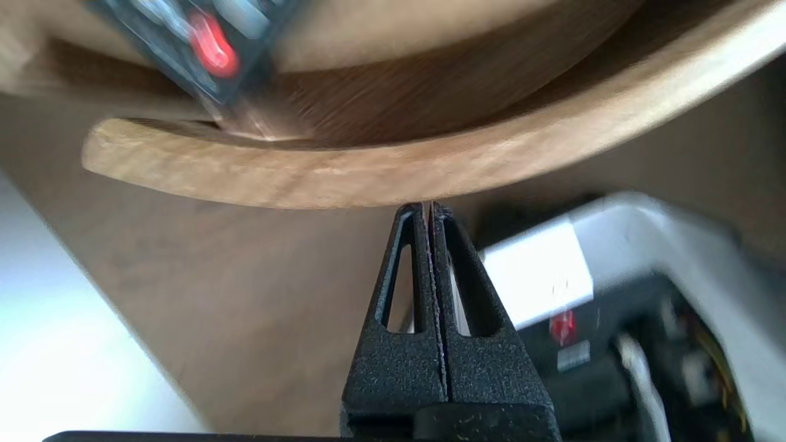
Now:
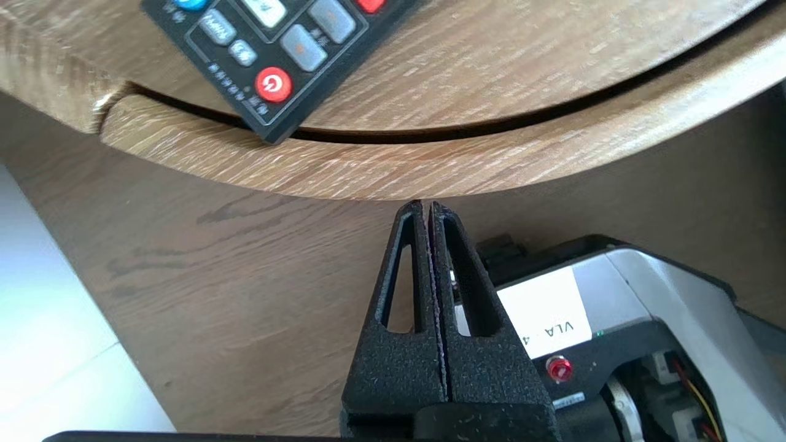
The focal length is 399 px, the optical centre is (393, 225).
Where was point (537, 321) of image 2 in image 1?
[537, 282]
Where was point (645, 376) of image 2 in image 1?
[653, 330]
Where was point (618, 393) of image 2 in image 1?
[624, 348]
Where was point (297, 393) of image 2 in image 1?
[309, 371]
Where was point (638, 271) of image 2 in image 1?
[639, 227]
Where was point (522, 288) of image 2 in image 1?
[520, 247]
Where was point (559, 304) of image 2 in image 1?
[560, 263]
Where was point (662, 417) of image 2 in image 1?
[671, 371]
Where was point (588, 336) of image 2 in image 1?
[590, 295]
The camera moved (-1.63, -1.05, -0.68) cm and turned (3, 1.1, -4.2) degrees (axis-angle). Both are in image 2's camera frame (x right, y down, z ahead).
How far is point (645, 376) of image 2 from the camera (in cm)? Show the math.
Same point in image 1: (653, 330)
Lens distortion: small
With the camera's turn undone = (653, 330) rotated by (-3, -1.1, 4.2) degrees = (637, 370)
Shift in x = 637 - 645 = -8 px, too small to triangulate
Estimated depth: about 59.9 cm
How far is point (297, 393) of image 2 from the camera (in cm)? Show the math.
Same point in image 1: (309, 371)
Lens distortion: small
With the camera's turn undone = (309, 371) rotated by (-3, -1.1, 4.2) degrees = (288, 389)
Shift in x = 288 - 297 = -9 px, too small to triangulate
Estimated depth: about 83.8 cm
